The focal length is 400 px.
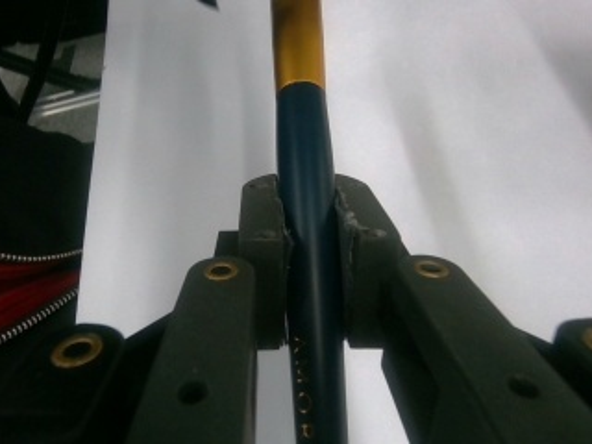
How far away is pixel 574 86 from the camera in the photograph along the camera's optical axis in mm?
203

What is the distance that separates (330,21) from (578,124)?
147 millimetres

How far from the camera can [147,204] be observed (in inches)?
8.02

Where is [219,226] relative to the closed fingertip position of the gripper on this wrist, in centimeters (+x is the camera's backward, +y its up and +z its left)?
(-7.9, 0.4, 3.9)

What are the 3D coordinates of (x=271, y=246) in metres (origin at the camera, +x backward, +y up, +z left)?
(-0.081, -0.005, 0.005)

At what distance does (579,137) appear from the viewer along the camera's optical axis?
189mm

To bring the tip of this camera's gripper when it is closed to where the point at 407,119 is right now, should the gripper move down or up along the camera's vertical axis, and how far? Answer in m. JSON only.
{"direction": "up", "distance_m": 0.058}

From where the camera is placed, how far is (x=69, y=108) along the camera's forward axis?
3.821ft

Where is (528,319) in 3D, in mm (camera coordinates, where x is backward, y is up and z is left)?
(-155, -36, -87)

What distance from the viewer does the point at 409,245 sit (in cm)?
17.5

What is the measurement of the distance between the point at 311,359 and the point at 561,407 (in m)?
0.049

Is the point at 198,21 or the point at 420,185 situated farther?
the point at 198,21

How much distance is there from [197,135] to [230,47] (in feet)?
0.235

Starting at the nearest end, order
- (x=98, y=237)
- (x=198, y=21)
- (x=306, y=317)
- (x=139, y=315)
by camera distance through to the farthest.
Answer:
(x=306, y=317)
(x=139, y=315)
(x=98, y=237)
(x=198, y=21)

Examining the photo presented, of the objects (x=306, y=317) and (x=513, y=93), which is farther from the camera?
(x=513, y=93)

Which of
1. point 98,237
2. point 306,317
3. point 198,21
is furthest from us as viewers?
point 198,21

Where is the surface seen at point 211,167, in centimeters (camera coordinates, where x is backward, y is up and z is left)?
(-20.9, 2.9, 4.4)

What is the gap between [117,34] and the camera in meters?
0.276

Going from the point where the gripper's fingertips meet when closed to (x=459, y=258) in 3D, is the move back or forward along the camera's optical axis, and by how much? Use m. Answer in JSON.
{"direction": "forward", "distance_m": 0.057}

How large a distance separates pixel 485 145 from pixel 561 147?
3.2 centimetres

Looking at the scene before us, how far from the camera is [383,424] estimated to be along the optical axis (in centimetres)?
14.4

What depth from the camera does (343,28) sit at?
245mm

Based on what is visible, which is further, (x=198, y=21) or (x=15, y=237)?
(x=198, y=21)

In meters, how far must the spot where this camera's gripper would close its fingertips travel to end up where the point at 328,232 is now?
0.018

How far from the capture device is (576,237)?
16.7 centimetres

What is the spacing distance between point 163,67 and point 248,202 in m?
0.195

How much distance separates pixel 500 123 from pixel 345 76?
83 mm
